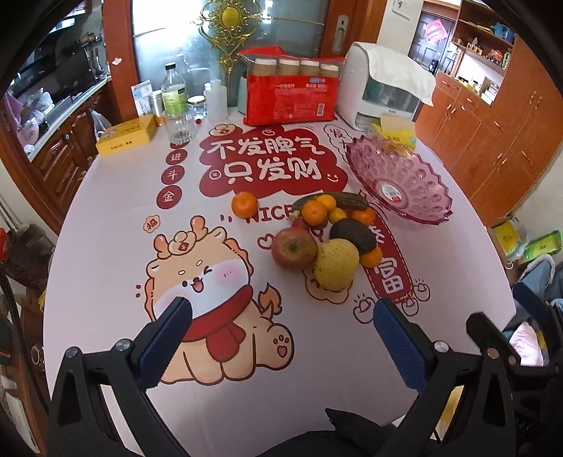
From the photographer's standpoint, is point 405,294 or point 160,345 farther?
point 405,294

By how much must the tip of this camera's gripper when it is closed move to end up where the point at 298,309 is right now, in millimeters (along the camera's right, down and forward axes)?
(27, 66, 167)

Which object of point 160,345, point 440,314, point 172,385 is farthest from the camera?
point 440,314

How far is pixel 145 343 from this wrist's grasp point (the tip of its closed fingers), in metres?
0.084

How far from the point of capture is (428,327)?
292mm

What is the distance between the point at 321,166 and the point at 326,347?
379mm

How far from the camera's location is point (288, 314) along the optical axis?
0.959ft

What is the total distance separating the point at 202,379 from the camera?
22.8cm

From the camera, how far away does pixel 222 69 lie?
51.3cm

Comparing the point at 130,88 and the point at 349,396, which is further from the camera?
the point at 130,88

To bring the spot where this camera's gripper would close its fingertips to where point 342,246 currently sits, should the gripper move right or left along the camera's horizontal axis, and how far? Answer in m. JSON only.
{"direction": "right", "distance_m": 0.083}

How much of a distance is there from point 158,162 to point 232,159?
18.5 centimetres

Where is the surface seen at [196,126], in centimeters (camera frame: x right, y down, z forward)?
(-24.3, -32.7, 53.4)

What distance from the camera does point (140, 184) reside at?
0.396 m

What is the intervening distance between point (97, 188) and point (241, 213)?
0.397 meters

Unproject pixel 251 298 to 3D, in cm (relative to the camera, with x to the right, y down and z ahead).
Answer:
(-4.1, 8.6, 29.9)

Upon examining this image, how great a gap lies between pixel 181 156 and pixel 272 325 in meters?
0.424

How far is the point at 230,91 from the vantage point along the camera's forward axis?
583 millimetres

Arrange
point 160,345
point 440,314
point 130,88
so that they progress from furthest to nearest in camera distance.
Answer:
point 130,88, point 440,314, point 160,345

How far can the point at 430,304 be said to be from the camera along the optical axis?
0.314 m

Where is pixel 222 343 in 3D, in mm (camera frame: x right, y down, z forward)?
(-77, 141, 260)

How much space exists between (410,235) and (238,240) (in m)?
0.345

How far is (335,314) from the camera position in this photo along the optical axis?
0.977ft

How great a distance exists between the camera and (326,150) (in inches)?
20.19

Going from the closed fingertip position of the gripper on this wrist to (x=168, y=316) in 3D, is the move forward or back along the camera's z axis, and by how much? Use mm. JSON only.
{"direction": "back", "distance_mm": 43}

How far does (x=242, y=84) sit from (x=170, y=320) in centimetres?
63.3
